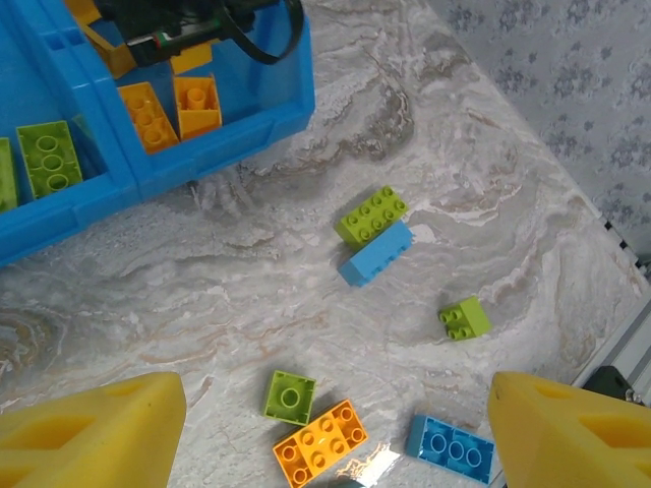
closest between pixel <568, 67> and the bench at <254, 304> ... The bench at <254, 304>.
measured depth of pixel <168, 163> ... 0.273 m.
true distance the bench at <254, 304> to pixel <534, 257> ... 0.298 m.
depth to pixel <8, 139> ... 0.283 m.
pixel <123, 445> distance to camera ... 0.069 m.
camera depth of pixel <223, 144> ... 0.295 m.
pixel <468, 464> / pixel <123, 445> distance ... 0.303 m.
